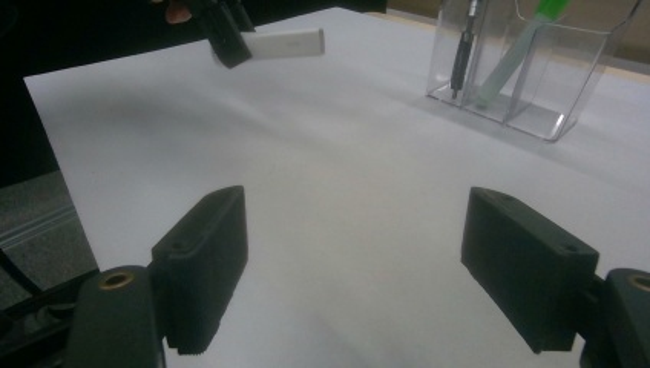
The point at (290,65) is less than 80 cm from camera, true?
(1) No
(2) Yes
2
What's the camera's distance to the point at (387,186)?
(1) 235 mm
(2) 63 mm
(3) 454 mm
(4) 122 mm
1
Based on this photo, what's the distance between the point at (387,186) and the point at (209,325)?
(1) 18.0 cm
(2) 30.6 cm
1
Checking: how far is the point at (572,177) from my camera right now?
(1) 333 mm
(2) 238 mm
2
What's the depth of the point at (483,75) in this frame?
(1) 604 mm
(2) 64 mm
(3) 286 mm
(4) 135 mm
3
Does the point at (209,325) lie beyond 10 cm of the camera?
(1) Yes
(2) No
2
